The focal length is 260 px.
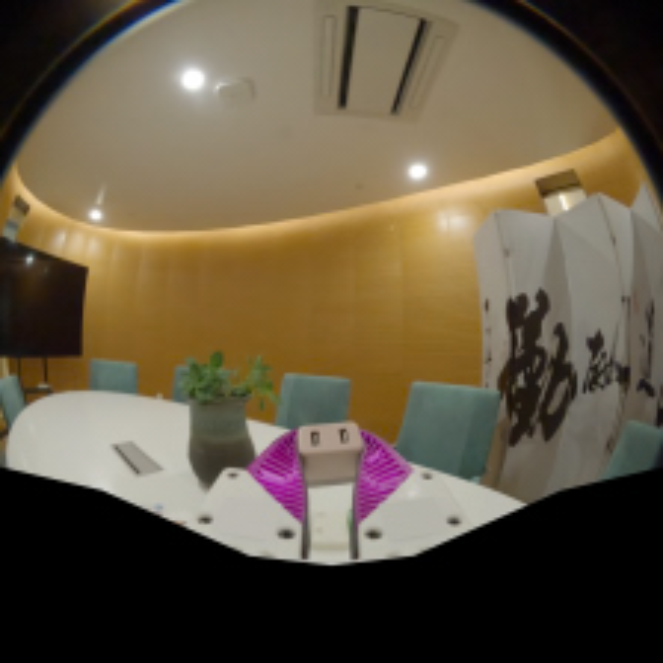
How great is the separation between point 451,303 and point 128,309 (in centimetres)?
377.4

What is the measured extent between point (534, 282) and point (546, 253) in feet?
0.667

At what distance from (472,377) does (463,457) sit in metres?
1.329

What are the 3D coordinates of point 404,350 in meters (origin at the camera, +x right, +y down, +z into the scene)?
(0.692, 0.193, 2.419)

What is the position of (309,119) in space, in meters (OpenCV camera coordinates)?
(-0.162, -1.515, 1.388)

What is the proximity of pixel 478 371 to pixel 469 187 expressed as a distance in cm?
183.5

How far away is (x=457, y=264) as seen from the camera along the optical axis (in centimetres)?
216.5

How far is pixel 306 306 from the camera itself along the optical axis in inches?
116.28

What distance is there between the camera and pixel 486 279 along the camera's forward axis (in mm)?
1245

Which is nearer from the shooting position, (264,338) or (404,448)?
(404,448)

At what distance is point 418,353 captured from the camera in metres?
2.340

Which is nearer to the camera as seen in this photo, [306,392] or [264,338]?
[306,392]

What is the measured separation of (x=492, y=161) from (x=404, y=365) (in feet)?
7.125

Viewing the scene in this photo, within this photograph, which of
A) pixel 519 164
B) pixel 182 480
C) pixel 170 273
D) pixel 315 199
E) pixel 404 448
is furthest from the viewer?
pixel 170 273

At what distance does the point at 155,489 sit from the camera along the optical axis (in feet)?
1.544

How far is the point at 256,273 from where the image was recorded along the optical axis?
3206mm

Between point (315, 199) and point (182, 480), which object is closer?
point (182, 480)

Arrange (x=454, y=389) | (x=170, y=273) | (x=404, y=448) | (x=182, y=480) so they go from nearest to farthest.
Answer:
(x=182, y=480) < (x=454, y=389) < (x=404, y=448) < (x=170, y=273)

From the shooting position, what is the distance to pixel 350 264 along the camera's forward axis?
273.3 cm

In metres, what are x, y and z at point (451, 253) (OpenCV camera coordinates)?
(1.131, -0.734, 2.194)

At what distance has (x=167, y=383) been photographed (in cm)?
281.1

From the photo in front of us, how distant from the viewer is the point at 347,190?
2330 mm

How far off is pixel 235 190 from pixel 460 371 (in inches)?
108.94
